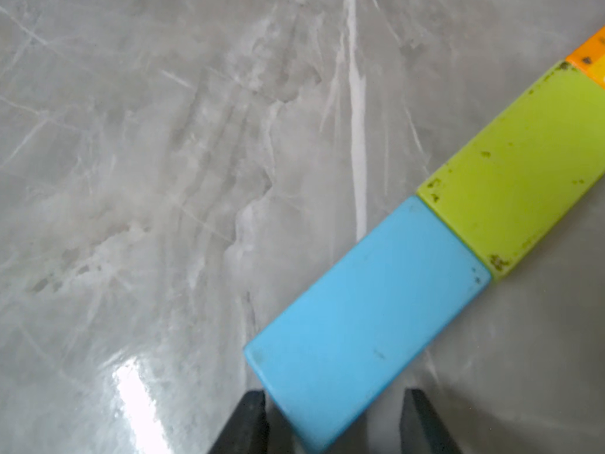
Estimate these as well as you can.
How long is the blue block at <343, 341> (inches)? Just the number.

2.2

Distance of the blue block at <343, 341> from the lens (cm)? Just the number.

9.4

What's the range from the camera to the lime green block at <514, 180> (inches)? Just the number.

4.1

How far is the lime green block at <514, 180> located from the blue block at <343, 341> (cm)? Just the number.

5.9

